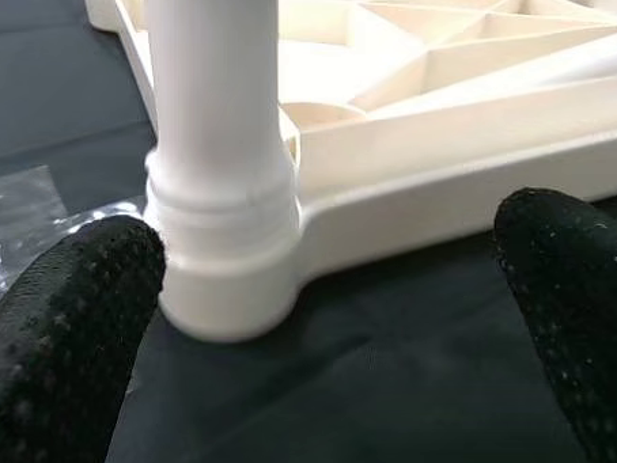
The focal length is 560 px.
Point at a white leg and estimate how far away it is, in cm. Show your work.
Pixel: (222, 185)
Endpoints: (157, 101), (276, 93)
Span in pixels = sqrt((276 - 157)**2 + (101 - 93)**2) = 119 px
Actual span ~ 3.1 cm
Distance from the camera = focal length * actual span / span in pixels = 560 * 3.1 / 119 = 14.6 cm
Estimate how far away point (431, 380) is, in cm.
16.8
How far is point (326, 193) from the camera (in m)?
0.18
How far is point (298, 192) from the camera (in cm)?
17.0
